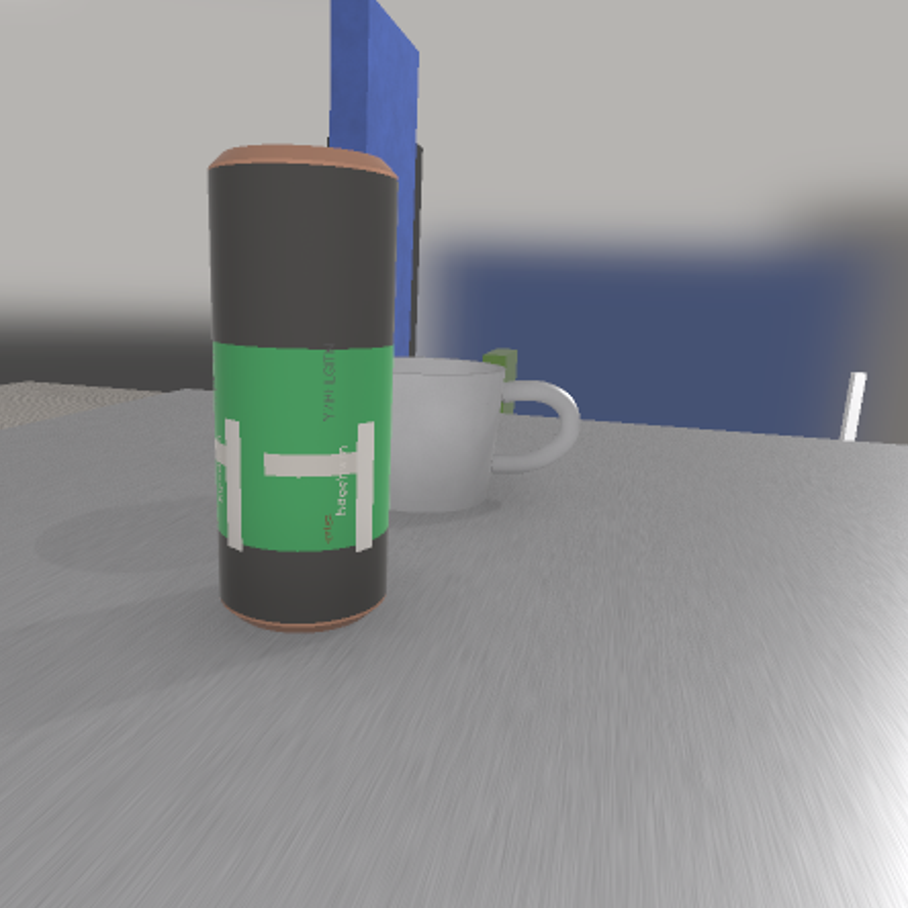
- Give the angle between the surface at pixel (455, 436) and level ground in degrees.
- about 85°
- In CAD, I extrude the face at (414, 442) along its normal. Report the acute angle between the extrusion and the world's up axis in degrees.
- about 85°
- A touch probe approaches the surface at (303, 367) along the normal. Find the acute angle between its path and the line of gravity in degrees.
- about 90°
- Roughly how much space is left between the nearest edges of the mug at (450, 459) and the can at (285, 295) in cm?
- about 7 cm
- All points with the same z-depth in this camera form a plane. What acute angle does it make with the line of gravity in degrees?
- about 13°
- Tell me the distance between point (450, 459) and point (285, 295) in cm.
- about 15 cm
